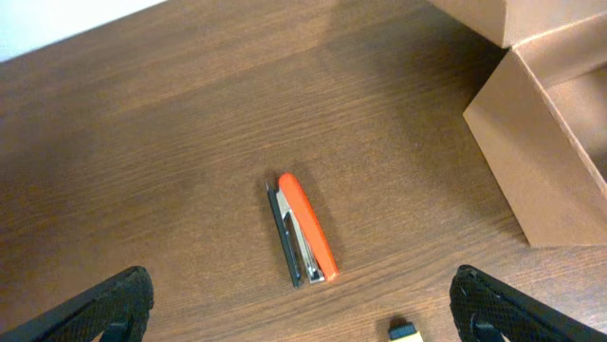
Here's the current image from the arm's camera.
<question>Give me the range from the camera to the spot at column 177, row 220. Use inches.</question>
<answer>Its depth is about 12.6 in.</answer>
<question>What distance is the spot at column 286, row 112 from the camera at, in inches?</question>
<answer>Estimated at 13.1 in.</answer>
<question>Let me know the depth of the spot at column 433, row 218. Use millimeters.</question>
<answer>Around 280 mm.</answer>
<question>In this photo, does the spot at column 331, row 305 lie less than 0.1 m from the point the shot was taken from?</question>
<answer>nope</answer>
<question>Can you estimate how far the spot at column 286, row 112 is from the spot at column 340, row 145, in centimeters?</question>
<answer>My estimate is 6.9 cm.</answer>
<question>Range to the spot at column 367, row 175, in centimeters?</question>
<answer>The camera is 30.1 cm from the spot at column 367, row 175.</answer>
